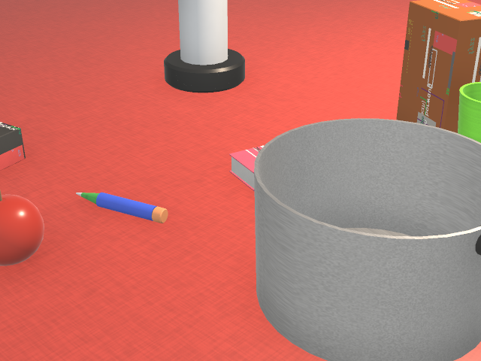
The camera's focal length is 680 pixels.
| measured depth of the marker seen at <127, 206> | 26.7 inches |
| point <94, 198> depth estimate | 27.4 inches |
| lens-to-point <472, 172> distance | 22.6 inches |
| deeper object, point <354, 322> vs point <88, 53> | Point <88, 53> |
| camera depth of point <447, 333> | 18.9 inches |
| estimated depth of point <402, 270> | 17.6 inches |
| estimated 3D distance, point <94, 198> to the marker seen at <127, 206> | 1.6 inches |
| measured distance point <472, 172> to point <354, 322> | 7.3 inches |
